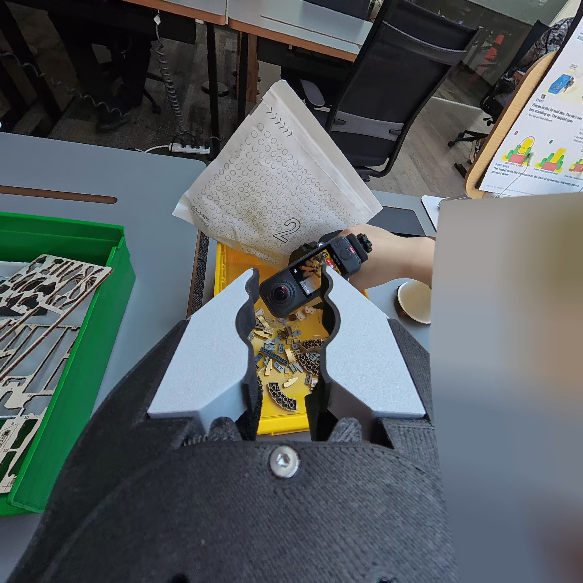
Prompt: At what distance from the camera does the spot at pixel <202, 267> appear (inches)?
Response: 17.2 in

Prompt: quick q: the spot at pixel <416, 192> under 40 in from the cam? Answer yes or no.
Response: no

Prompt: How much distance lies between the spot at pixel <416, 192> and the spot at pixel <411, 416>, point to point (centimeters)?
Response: 253.1 cm

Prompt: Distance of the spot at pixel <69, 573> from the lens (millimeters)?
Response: 38 mm

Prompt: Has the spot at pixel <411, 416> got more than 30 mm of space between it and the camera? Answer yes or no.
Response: yes

